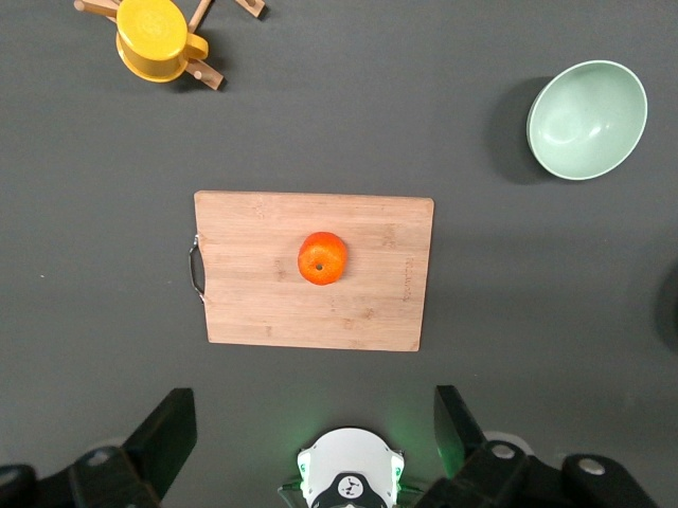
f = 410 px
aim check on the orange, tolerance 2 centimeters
nope
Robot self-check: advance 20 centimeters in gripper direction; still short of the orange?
yep
